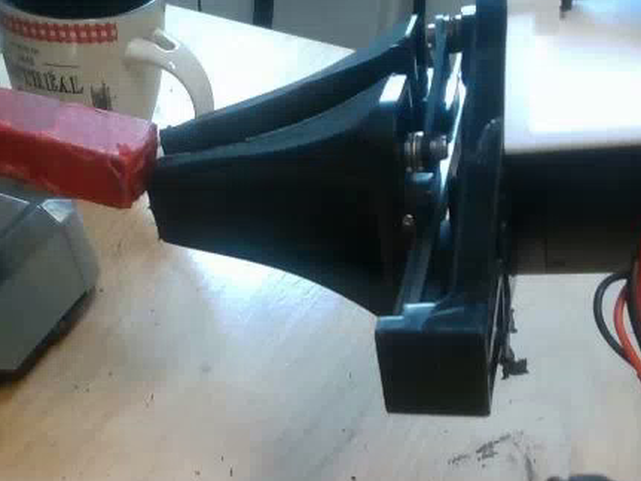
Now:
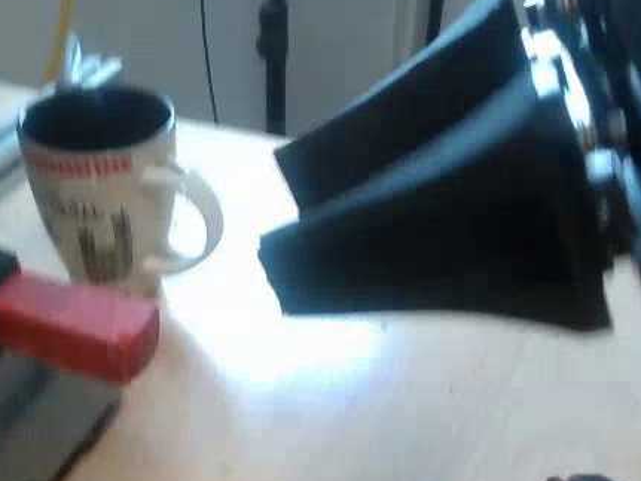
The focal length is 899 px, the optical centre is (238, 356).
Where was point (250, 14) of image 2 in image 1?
out of view
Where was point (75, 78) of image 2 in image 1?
out of view
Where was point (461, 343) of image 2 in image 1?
hidden
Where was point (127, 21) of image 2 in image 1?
out of view
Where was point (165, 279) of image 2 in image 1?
hidden
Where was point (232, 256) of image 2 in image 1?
hidden
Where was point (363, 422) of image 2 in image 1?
[351, 326]
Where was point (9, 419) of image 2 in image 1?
out of view
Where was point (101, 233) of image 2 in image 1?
hidden
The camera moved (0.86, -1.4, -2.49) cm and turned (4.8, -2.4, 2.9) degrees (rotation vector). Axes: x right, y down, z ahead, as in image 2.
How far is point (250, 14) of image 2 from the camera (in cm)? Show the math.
In image 1: out of view, so can't triangulate
Estimated depth ≈ 106.6 cm
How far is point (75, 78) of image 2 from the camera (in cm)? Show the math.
In image 1: out of view, so can't triangulate
Estimated depth ≈ 67.4 cm
